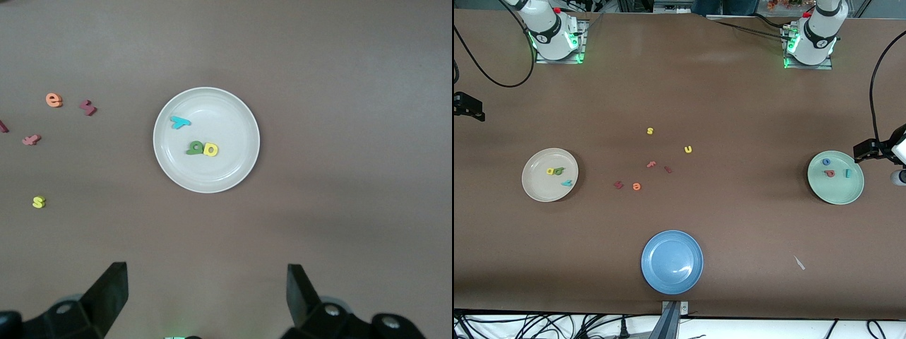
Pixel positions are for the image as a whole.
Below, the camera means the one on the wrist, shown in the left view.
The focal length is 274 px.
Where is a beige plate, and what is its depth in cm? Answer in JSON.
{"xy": [213, 114], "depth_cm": 51.7}
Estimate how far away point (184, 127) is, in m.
0.525
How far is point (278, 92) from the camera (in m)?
0.507
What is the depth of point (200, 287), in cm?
61.4
